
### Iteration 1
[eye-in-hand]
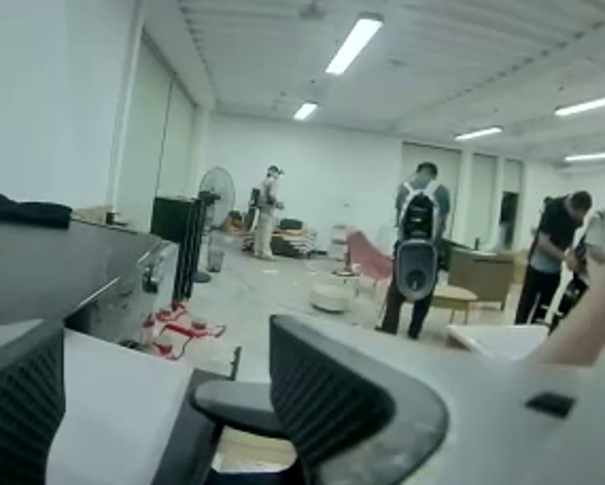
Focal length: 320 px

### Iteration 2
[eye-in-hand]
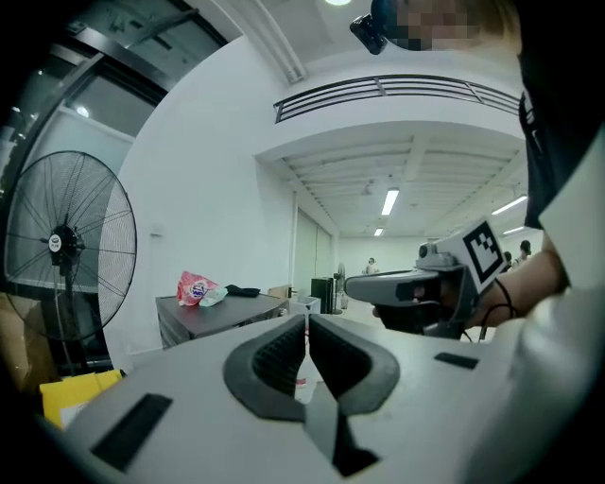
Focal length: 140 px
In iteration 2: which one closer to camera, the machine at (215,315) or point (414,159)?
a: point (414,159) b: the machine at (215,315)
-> b
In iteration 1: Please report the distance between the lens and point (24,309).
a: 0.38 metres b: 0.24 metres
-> b
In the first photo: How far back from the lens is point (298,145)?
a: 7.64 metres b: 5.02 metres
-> b
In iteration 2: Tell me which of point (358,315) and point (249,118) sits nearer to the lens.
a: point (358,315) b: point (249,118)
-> b
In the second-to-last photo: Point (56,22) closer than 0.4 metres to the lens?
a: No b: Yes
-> a
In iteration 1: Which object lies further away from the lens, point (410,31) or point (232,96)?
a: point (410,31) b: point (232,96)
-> b
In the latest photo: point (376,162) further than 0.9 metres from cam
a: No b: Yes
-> b
